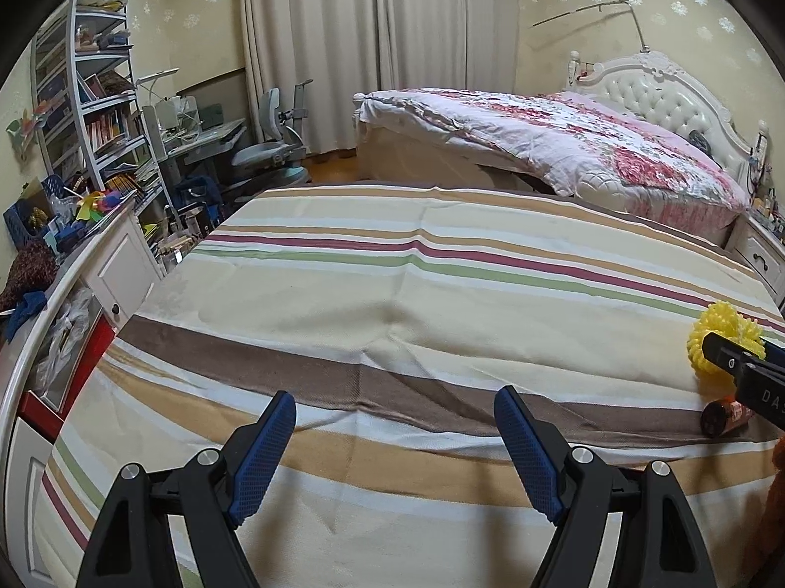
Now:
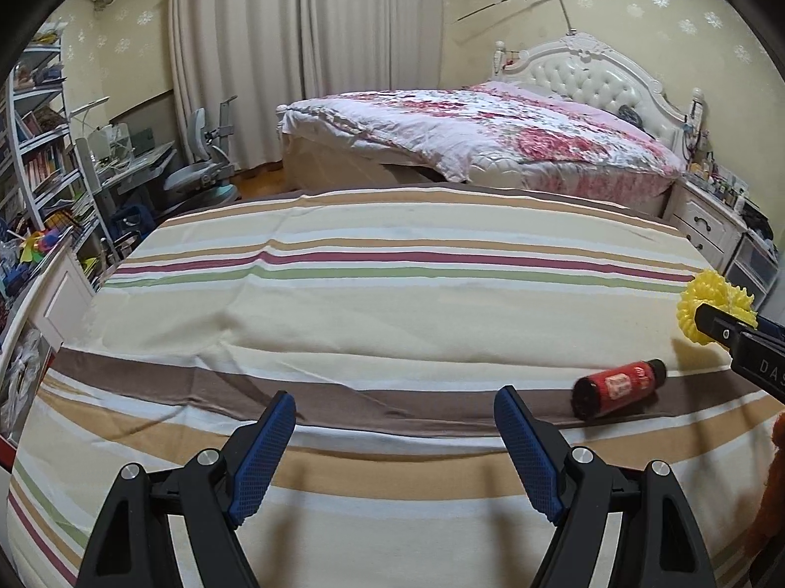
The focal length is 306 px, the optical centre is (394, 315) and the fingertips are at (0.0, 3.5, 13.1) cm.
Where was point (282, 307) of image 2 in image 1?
[456, 306]
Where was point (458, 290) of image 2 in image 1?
[614, 311]
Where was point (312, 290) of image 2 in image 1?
[482, 291]
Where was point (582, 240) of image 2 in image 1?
[691, 275]
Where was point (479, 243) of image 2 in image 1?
[620, 267]
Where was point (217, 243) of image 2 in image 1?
[347, 223]
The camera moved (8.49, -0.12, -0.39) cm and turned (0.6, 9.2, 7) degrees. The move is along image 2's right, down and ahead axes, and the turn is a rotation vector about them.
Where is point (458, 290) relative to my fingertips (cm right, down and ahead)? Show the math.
In image 1: (614, 311)
Lens distortion: too large to triangulate
Estimated depth ≈ 20.7 cm
Right of the camera = (x − centre x) × depth / focal length = (458 − 394) × 20.7 / 306 = 4.3 cm
Down from the camera = (y − centre y) × depth / focal length = (290 − 315) × 20.7 / 306 = -1.7 cm
Offset = (right, down, depth) − fingertips = (4.3, -1.7, 20.7) − (0.0, 3.5, 13.1) = (4.3, -5.2, 7.6) cm
If I closed now, would that point be between the fingertips? no
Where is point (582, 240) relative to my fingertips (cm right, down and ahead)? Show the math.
In image 1: (691, 275)
Lens distortion: too large to triangulate
Estimated depth ≈ 25.6 cm
Right of the camera ≈ 18.8 cm
Down from the camera ≈ -7.5 cm
Offset = (right, down, depth) − fingertips = (18.8, -7.5, 25.6) − (0.0, 3.5, 13.1) = (18.8, -11.0, 12.5) cm
If I closed now, would that point be between the fingertips? no
